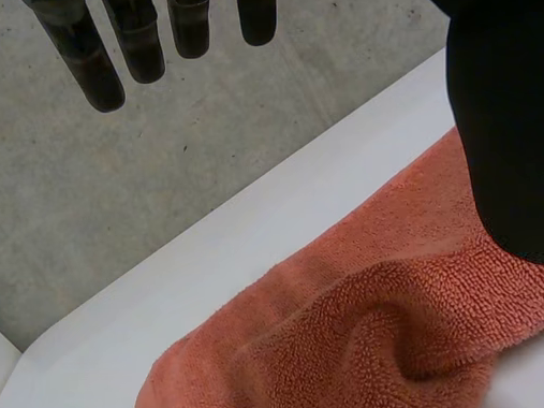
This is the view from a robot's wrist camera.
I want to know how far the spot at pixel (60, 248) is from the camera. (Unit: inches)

23.2 in

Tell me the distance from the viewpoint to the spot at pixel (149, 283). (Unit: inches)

20.2 in

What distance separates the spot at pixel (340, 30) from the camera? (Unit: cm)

64.3 cm

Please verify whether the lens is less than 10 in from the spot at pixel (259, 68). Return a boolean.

false

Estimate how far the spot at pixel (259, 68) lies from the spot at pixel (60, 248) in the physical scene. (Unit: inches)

15.1 in

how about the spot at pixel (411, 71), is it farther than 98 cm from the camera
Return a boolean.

false

